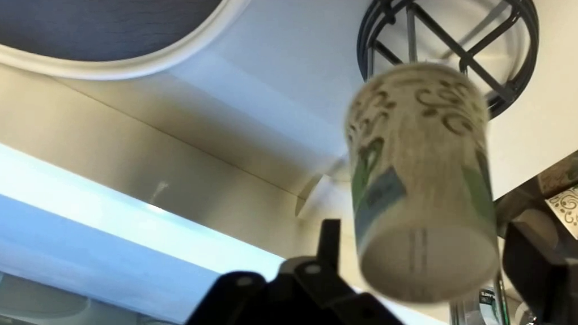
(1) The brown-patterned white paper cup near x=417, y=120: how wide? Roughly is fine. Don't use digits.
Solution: sixty-three millimetres
